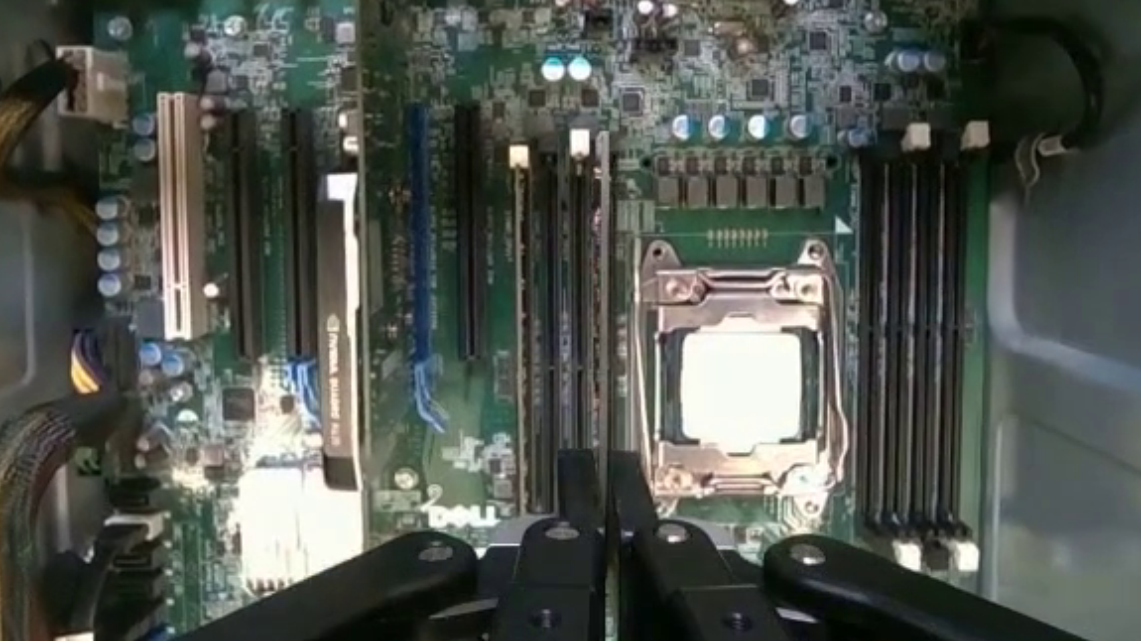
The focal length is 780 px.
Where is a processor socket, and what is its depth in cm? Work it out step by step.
Pixel: (737, 366)
Edges: (738, 269), (742, 493)
Apparent span = √((742 - 738)² + (493 - 269)²) = 224 px
Physical span ≈ 8.1 cm
Distance = focal length · physical span / apparent span = 780 · 8.1 / 224 = 28.2 cm
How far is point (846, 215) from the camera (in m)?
0.280
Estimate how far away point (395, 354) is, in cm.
24.6
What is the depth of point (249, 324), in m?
0.276
